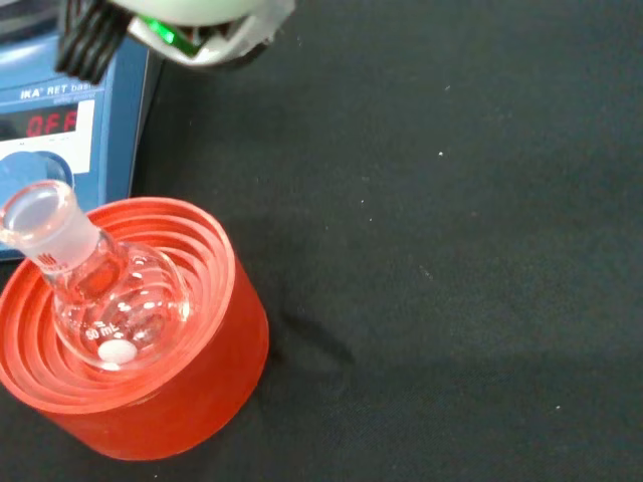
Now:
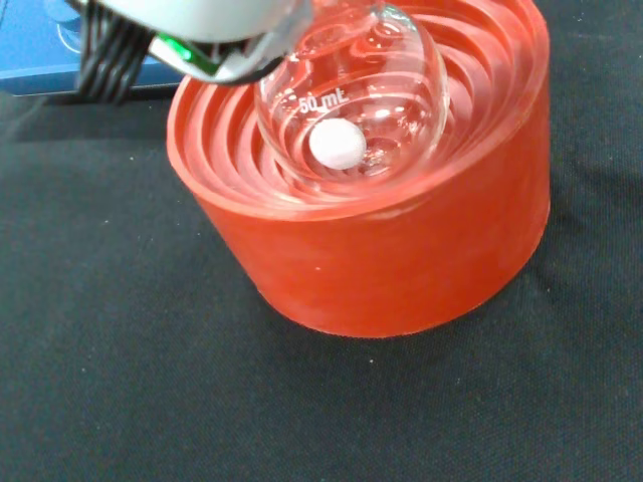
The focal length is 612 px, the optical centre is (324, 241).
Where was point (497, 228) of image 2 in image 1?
[221, 383]
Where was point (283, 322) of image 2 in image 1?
[95, 456]
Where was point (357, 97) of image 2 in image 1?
[122, 312]
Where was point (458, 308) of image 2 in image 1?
[209, 431]
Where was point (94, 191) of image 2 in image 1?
out of view
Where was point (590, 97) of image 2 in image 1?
[295, 260]
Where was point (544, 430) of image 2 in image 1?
out of view
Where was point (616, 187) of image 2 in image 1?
[306, 328]
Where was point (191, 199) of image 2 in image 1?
hidden
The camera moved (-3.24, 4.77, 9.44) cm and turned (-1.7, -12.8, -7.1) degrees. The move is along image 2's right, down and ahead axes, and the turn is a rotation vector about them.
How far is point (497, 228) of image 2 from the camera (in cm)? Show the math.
Same point in image 1: (221, 383)
Lens distortion: small
Without the rotation = (221, 383) rotated by (1.7, 12.8, 7.1) degrees = (343, 357)
Shift in x = 343 − 497 = -154 px
Pixels from centre = 343 − 324 = 19 px
Depth = (focal length × move right − pixels from centre × move ahead) / shift = (612 × (-3.24) − 19 × 9.44) / (-154) = (-1982.88 − 179.36) / (-154) = -2162.24 / (-154) = 14.0 cm
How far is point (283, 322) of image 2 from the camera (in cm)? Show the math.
Same point in image 1: (95, 456)
Lens distortion: small
Without the rotation = (95, 456) rotated by (1.7, 12.8, 7.1) degrees = (221, 404)
Shift in y = 404 − 322 = 82 px
Pixels from centre = 404 − 241 = 163 px
Depth = (focal length × move down − pixels from centre × move ahead) / shift = (612 × 4.77 − 163 × 9.44) / 82 = (2919.24 − 1538.72) / 82 = 1380.52 / 82 = 16.8 cm
